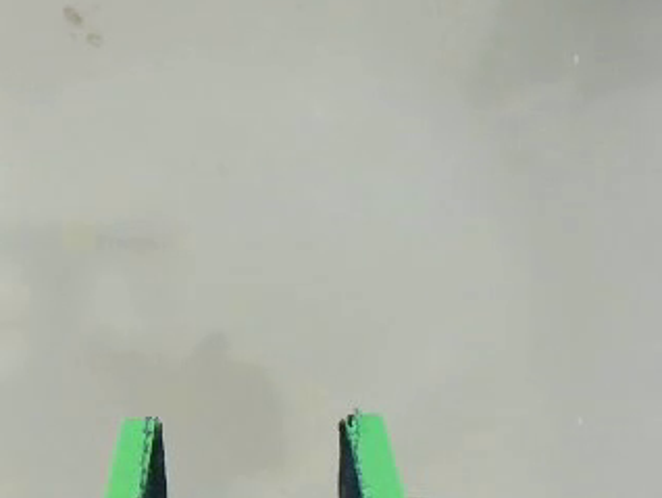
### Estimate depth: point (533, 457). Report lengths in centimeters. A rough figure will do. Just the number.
34

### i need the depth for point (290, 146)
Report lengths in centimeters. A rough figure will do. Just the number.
31

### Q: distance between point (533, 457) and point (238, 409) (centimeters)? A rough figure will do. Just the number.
14

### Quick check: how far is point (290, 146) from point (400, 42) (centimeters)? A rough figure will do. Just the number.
7

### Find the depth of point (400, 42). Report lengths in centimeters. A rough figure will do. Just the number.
32

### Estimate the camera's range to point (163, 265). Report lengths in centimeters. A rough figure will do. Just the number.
31

